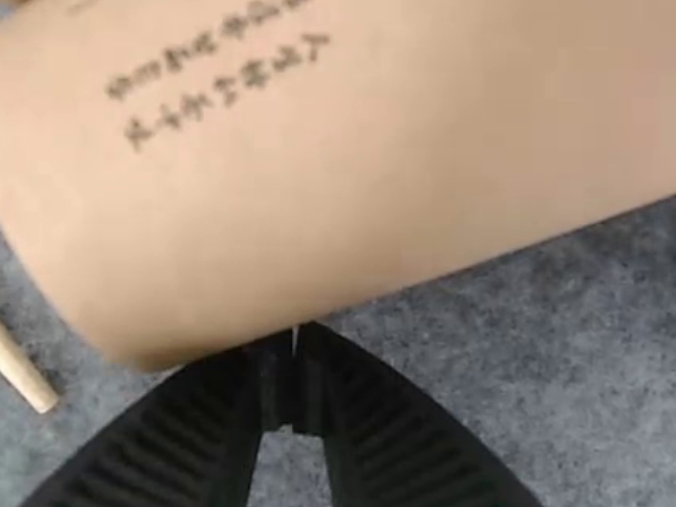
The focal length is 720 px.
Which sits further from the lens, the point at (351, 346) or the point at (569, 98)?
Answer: point at (351, 346)
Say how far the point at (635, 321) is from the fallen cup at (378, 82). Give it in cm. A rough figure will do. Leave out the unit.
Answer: 9
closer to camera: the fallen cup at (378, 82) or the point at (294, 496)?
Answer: fallen cup at (378, 82)
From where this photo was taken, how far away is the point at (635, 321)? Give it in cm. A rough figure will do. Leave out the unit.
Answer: 15
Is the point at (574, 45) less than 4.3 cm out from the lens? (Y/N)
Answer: N.
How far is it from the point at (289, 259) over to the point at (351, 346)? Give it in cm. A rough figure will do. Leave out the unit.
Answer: 4
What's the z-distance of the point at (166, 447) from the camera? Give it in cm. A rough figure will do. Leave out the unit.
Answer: 9
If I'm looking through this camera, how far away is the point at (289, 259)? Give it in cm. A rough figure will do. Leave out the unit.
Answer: 9
